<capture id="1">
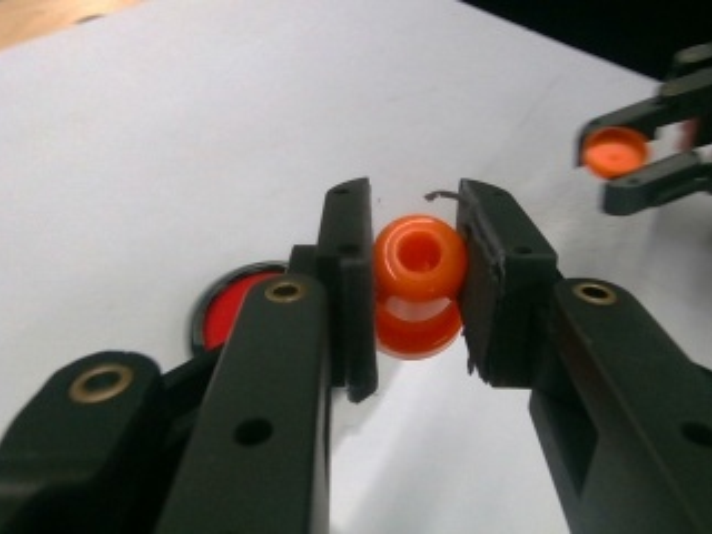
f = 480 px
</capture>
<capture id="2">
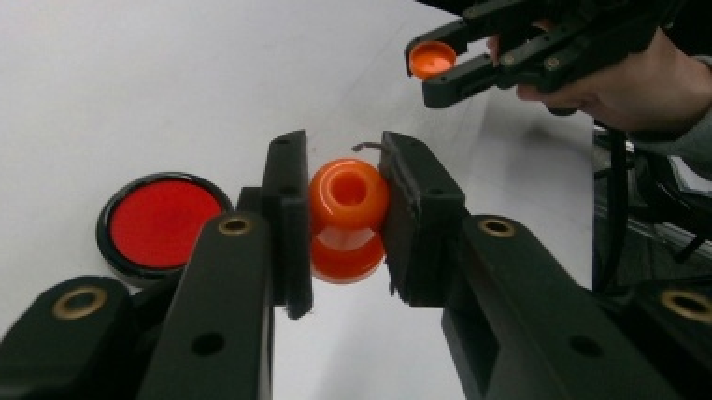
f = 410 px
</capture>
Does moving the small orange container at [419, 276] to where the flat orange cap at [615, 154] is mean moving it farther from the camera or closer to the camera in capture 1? Farther
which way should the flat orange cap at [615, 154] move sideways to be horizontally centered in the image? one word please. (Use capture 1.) Left
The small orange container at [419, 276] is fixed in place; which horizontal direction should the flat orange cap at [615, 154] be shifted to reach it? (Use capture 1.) Left
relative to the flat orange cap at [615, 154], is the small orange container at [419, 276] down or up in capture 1 Down
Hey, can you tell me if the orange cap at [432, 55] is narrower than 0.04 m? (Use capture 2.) Yes
